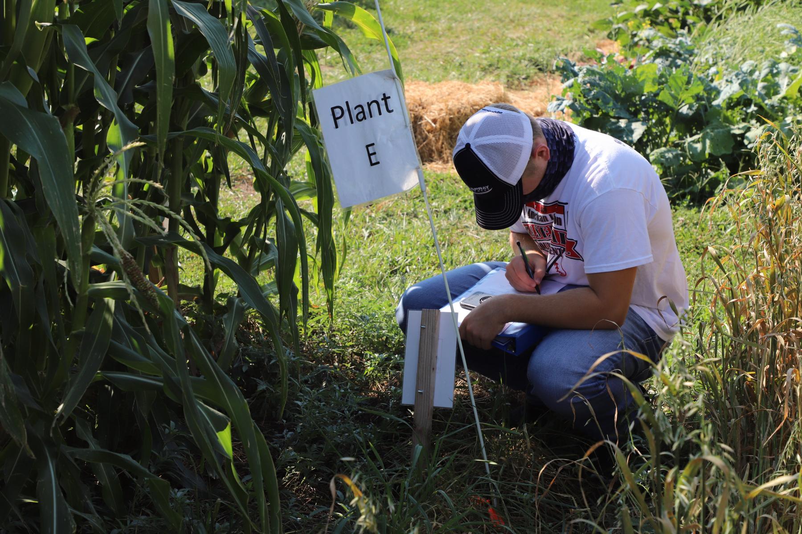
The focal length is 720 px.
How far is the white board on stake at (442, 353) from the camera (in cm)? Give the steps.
Edges: (441, 311), (435, 407)
Real size ≈ 27.1 cm
Size in the image = √((441 - 435)² + (407 - 311)²) = 96 px
Depth = focal length · real size / size in the image = 720 · 27.1 / 96 = 203.2 cm
